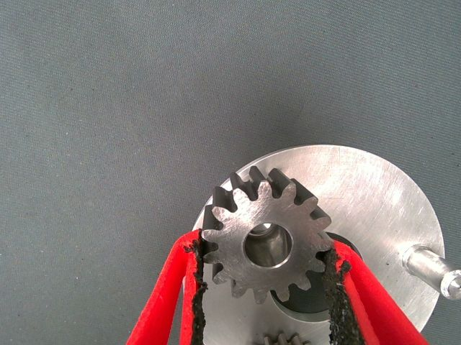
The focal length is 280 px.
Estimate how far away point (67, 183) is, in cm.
13.3
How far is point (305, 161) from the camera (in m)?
0.13
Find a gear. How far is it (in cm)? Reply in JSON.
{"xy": [264, 235], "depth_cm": 9.8}
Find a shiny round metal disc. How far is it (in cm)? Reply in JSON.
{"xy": [378, 208], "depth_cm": 13.6}
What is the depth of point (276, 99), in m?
0.13
